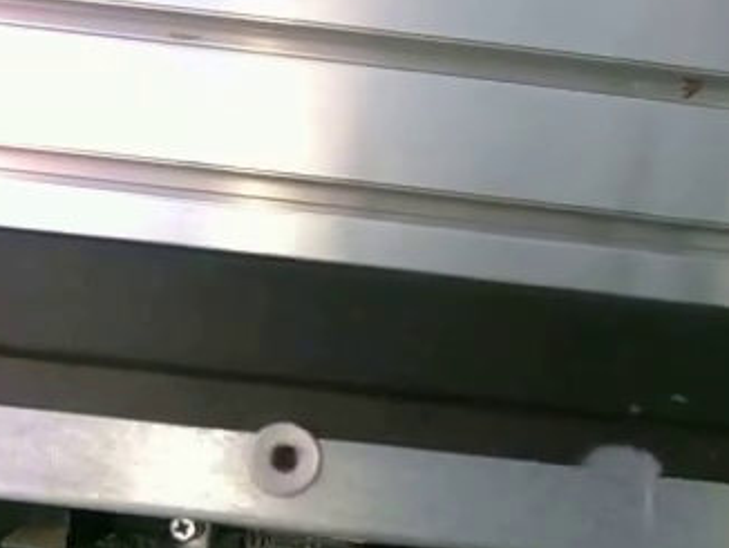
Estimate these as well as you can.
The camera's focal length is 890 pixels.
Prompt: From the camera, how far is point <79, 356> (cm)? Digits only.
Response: 6.3

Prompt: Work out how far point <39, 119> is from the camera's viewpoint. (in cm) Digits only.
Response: 24.5

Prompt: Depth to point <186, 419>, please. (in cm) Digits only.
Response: 6.2

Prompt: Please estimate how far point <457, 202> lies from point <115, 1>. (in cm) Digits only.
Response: 10.2

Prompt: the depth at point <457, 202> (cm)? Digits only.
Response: 23.2

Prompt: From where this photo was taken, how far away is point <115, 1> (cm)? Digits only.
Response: 24.5

